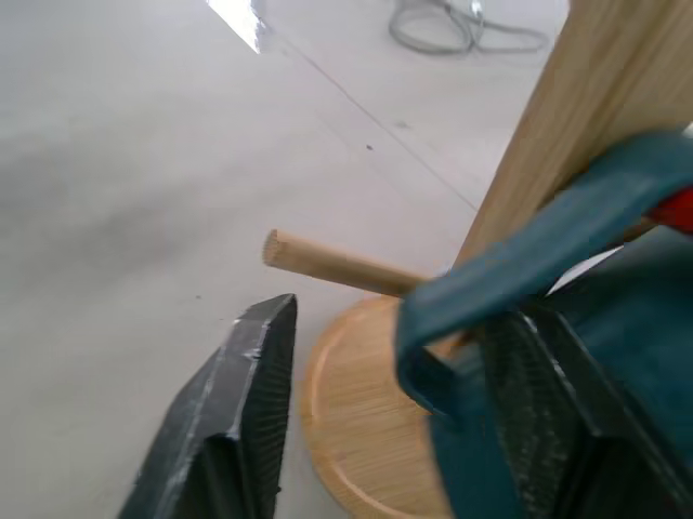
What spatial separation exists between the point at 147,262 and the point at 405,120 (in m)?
0.223

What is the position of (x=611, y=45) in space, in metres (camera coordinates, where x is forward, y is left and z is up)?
(0.071, -0.045, 0.036)

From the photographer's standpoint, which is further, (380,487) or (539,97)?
(380,487)

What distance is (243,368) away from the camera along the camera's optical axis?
0.224 feet

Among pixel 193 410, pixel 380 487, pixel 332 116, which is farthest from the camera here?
pixel 332 116

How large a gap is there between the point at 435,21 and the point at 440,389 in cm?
45.1

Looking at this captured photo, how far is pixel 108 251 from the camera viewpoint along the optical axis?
24.6 cm

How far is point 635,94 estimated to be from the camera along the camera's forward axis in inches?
2.90

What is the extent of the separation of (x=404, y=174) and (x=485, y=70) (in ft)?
0.553

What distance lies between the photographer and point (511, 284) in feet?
0.250

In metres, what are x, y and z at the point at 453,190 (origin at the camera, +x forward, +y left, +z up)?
(0.303, -0.080, 0.049)

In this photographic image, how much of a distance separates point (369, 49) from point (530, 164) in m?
0.360

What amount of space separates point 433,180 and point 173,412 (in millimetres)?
273

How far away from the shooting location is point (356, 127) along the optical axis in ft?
1.104

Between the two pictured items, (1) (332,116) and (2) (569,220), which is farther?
(1) (332,116)

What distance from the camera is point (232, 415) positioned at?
6.2cm

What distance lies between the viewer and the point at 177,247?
0.250 meters

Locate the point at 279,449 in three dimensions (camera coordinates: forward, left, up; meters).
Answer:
(0.079, 0.011, -0.035)

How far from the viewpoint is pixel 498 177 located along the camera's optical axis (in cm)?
10.7

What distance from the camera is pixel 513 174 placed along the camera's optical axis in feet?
0.326

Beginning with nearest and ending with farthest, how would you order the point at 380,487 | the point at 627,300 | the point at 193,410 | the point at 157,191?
the point at 193,410 → the point at 627,300 → the point at 380,487 → the point at 157,191

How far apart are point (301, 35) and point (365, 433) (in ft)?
1.226

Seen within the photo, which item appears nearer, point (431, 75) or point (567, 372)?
point (567, 372)
